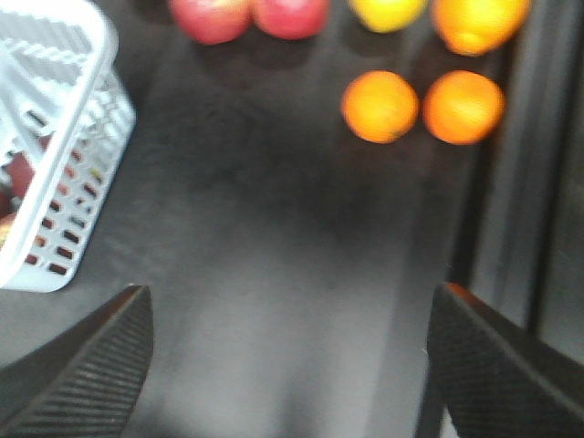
[request] dist the surface at (402, 110) to the surface at (137, 183)? A rough figure will do.
[reply] 30cm
[request] Tell me the distance from the viewpoint to the surface at (451, 353). A rough figure will do.
[reply] 11cm
[request] Camera distance of the surface at (413, 47)? A rough figure will do.
[reply] 56cm
[request] Where along the depth axis is the surface at (198, 154), counting from the camera? A rough figure will do.
[reply] 52cm
[request] Estimate the distance from the camera to the surface at (324, 144). A rough figure will do.
[reply] 52cm
[request] depth of the surface at (137, 183)
A rough figure will do.
[reply] 51cm
